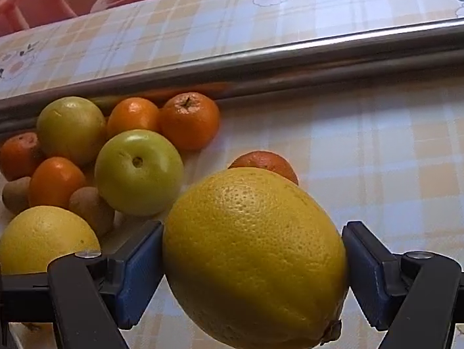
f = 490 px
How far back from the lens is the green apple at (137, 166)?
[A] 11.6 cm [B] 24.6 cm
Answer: [B]
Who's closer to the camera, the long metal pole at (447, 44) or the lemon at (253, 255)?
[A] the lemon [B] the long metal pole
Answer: [A]
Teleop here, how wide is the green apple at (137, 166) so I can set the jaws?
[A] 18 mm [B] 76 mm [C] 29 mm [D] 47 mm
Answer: [D]
